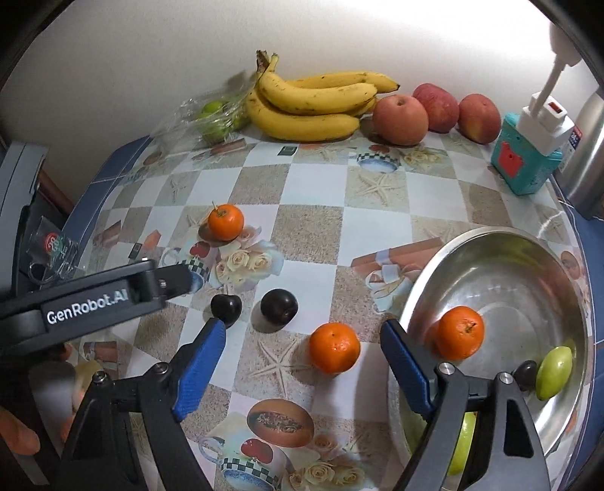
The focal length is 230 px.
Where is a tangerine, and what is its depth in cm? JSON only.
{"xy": [334, 348], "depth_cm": 14.0}
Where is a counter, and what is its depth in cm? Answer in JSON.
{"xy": [313, 227], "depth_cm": 21.8}
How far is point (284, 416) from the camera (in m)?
0.149
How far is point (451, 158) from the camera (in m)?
0.232
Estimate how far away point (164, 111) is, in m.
0.396
